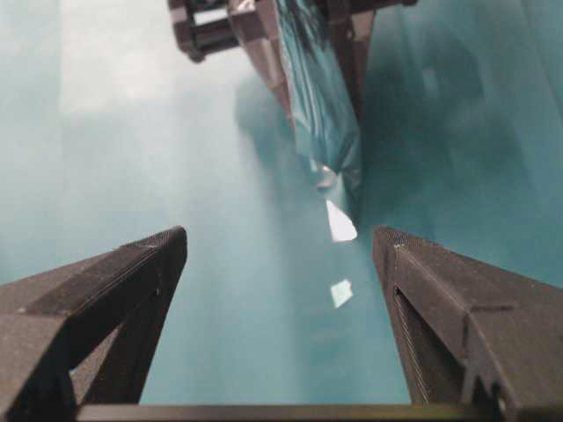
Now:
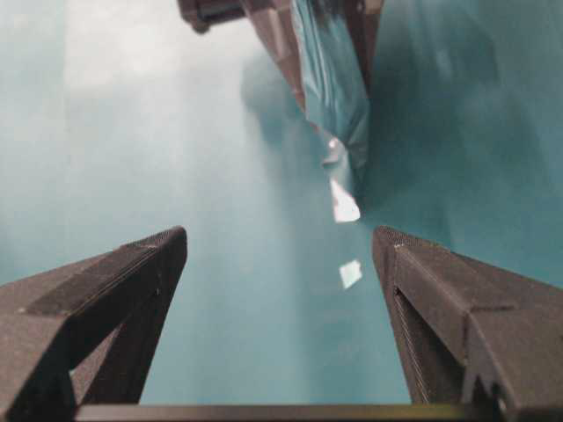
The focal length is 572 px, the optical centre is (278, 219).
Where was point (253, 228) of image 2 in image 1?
[248, 246]
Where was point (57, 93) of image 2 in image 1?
[53, 118]
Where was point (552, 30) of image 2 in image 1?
[533, 50]
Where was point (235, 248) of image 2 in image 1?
[230, 266]
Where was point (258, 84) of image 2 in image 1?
[250, 106]
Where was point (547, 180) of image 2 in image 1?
[533, 194]
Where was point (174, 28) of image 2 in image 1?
[170, 57]
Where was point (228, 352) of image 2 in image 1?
[225, 370]
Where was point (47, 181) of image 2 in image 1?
[44, 204]
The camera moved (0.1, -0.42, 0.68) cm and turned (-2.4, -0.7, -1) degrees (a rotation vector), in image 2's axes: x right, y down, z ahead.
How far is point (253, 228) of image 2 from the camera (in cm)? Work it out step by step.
In image 1: (248, 246)
Lens distortion: small
Without the rotation = (248, 246) rotated by (2.4, 0.7, 1) degrees = (255, 222)
Shift in y = 222 - 228 = -6 px, too small to triangulate
Depth ≈ 36.4 cm
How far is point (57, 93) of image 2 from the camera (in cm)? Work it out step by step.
In image 1: (53, 118)
Lens distortion: small
Without the rotation = (53, 118) rotated by (2.4, 0.7, 1) degrees = (61, 90)
Shift in x = 61 - 57 = 4 px, too small to triangulate
Depth ≈ 42.9 cm
